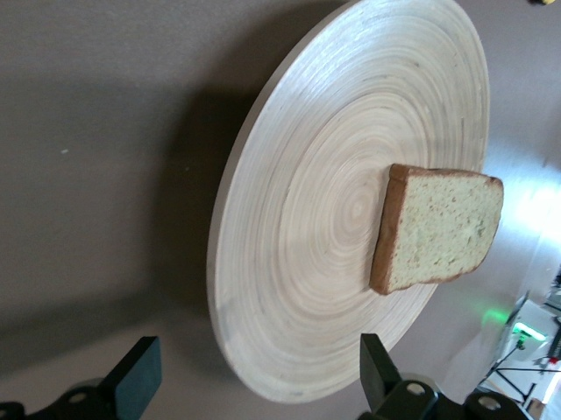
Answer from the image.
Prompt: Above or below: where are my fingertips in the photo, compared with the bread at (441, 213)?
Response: Below.

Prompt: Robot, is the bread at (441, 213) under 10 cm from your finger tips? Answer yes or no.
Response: No.

